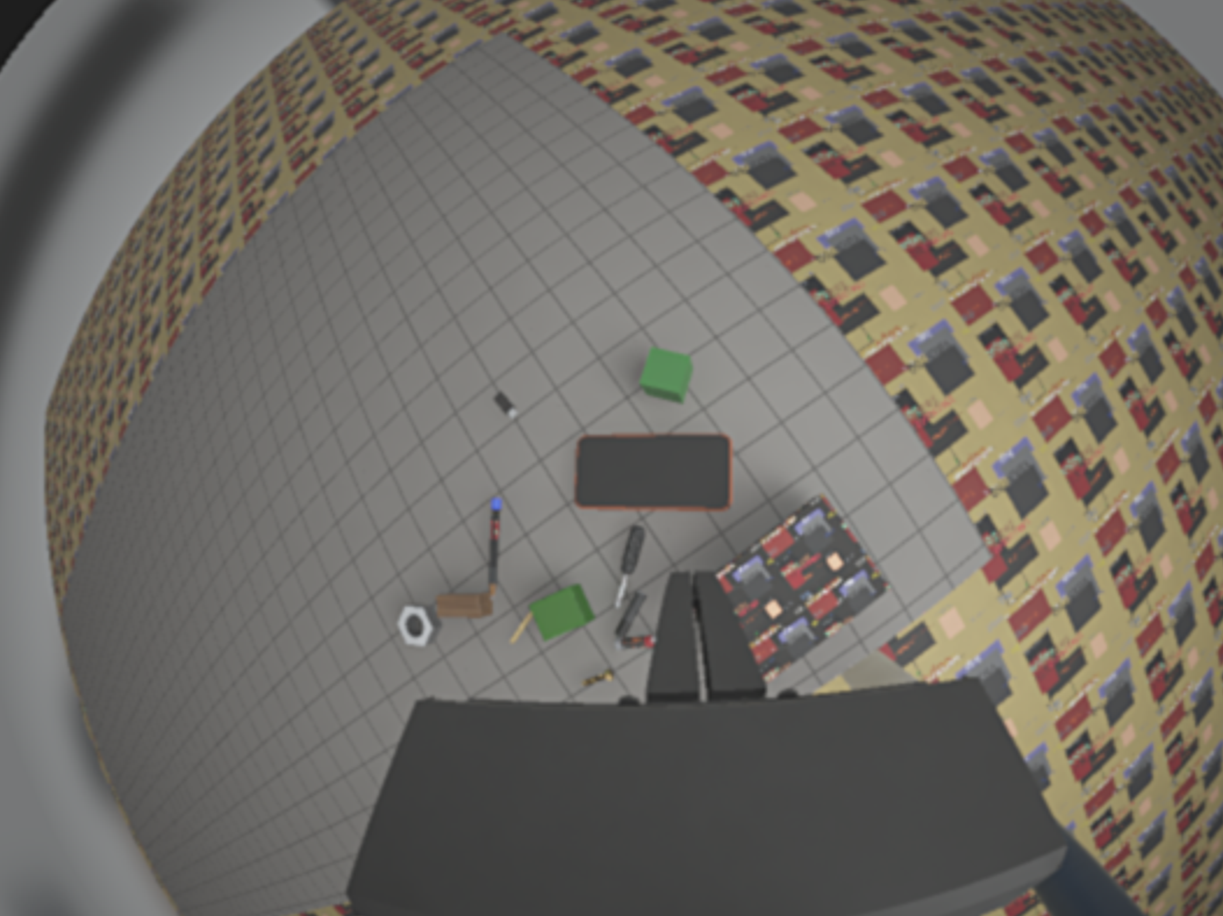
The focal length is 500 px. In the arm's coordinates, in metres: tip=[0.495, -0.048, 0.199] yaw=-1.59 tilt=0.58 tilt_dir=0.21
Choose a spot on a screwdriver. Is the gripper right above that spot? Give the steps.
Screwdriver: at (631, 556)
Going straight down, the gripper lands at: (716, 556)
Error right in the image ≈ -0.074 m
Error up in the image ≈ 0.001 m
Image right, in the arm's axes = (cos(yaw), sin(yaw)) = (cos(-1.59), sin(-1.59)) = (-0.019, -1.000)
Image up, in the arm's axes = (-sin(yaw), cos(yaw)) = (1.000, -0.019)
Move = error right × image right + error up × image up = -0.074 × (-0.019, -1.000) + 0.001 × (1.000, -0.019) = (0.002, 0.074) m
Goal = tip + move = (0.495, -0.048) + (0.002, 0.074) = (0.497, 0.026) m
Length of the move = √(0.002² + 0.074²) = 0.074 m
Lined up (within 0.02 m)? 0.074 ≥ 0.02, so no
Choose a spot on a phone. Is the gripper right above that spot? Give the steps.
Phone: at (654, 473)
Going straight down, the gripper lands at: (716, 556)
Error right in the image ≈ -0.053 m
Error up in the image ≈ 0.073 m
Image right, in the arm's axes = (cos(yaw), sin(yaw)) = (cos(-1.59), sin(-1.59)) = (-0.019, -1.000)
Image up, in the arm's axes = (-sin(yaw), cos(yaw)) = (1.000, -0.019)
Move = error right × image right + error up × image up = -0.053 × (-0.019, -1.000) + 0.073 × (1.000, -0.019) = (0.074, 0.052) m
Goal = tip + move = (0.495, -0.048) + (0.074, 0.052) = (0.569, 0.004) m
Length of the move = √(0.074² + 0.052²) = 0.090 m
Lined up (within 0.02 m)? 0.090 ≥ 0.02, so no
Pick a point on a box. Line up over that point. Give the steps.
Box: at (800, 584)
Going straight down, the gripper lands at: (716, 556)
Error right in the image ≈ 0.065 m
Error up in the image ≈ -0.022 m
Image right, in the arm's axes = (cos(yaw), sin(yaw)) = (cos(-1.59), sin(-1.59)) = (-0.019, -1.000)
Image up, in the arm's axes = (-sin(yaw), cos(yaw)) = (1.000, -0.019)
Move = error right × image right + error up × image up = 0.065 × (-0.019, -1.000) + (-0.022) × (1.000, -0.019) = (-0.023, -0.065) m
Goal = tip + move = (0.495, -0.048) + (-0.023, -0.065) = (0.472, -0.113) m
Length of the move = √((-0.023)² + (-0.065)²) = 0.069 m
Lined up already (within 0.02 m)? 0.069 ≥ 0.02, so no
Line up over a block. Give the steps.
Block: at (561, 612)
Going straight down, the gripper lands at: (716, 556)
Error right in the image ≈ -0.132 m
Error up in the image ≈ -0.047 m
Image right, in the arm's axes = (cos(yaw), sin(yaw)) = (cos(-1.59), sin(-1.59)) = (-0.019, -1.000)
Image up, in the arm's axes = (-sin(yaw), cos(yaw)) = (1.000, -0.019)
Move = error right × image right + error up × image up = -0.132 × (-0.019, -1.000) + (-0.047) × (1.000, -0.019) = (-0.044, 0.133) m
Goal = tip + move = (0.495, -0.048) + (-0.044, 0.133) = (0.451, 0.085) m
Length of the move = √((-0.044)² + 0.133²) = 0.140 m
Lined up already (within 0.02 m)? 0.140 ≥ 0.02, so no
